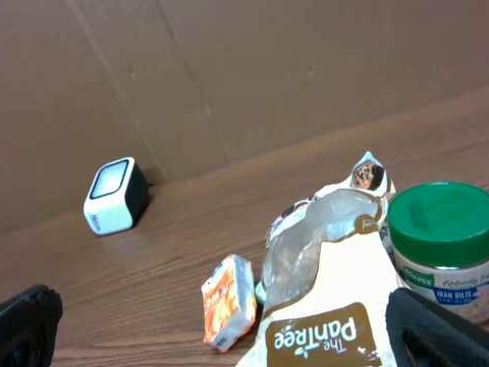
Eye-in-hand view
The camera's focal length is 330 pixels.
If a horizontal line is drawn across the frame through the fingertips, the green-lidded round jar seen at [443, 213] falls above it.
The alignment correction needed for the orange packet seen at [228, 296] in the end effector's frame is 2 mm to the left and 143 mm down.
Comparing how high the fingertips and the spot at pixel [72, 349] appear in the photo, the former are higher.
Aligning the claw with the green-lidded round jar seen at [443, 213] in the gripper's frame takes 144 mm to the right and 40 mm down.
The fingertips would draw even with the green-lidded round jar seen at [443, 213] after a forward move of 122 mm.
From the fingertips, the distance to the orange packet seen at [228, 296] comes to 210 mm.
